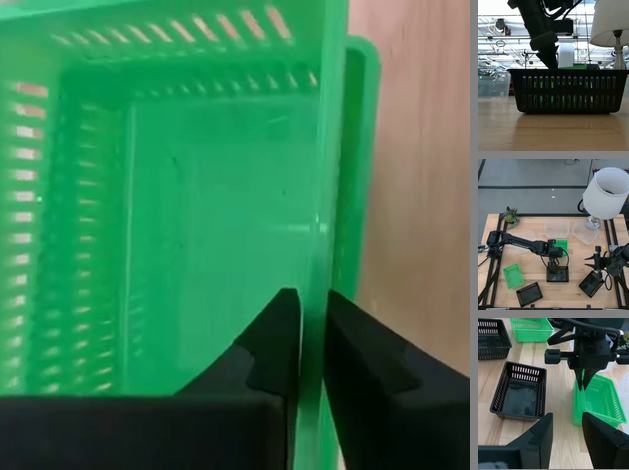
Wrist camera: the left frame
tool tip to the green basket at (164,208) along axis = 0.075 meters.
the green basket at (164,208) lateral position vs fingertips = 0.055 meters left.
